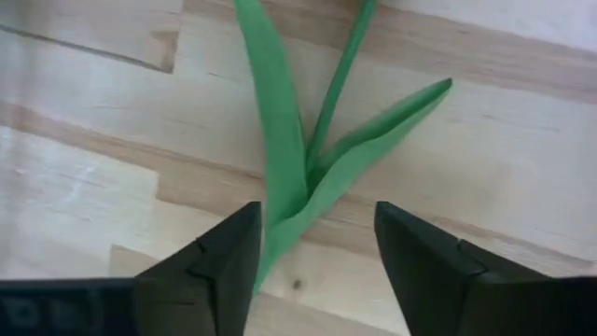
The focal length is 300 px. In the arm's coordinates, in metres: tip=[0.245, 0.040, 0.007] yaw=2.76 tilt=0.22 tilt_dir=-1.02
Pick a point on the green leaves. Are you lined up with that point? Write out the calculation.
Green leaves: pixel (298, 160)
Where the gripper would land: (329, 199)
Error right in the picture ≈ -0.013 m
Error up in the picture ≈ 0.016 m
Picture right, in the arm's axes = (cos(yaw), sin(yaw)) = (cos(2.76), sin(2.76)) = (-0.928, 0.372)
Picture up, in the arm's axes = (-sin(yaw), cos(yaw)) = (-0.372, -0.928)
Move = error right × picture right + error up × picture up = -0.013 × (-0.928, 0.372) + 0.016 × (-0.372, -0.928) = (0.006, -0.020) m
Goal = tip + move = (0.245, 0.040) + (0.006, -0.020) = (0.251, 0.020) m
Distance to move = √(0.006² + (-0.020)²) = 0.021 m
Lined up (within 0.02 m)? 0.021 ≥ 0.02, so no
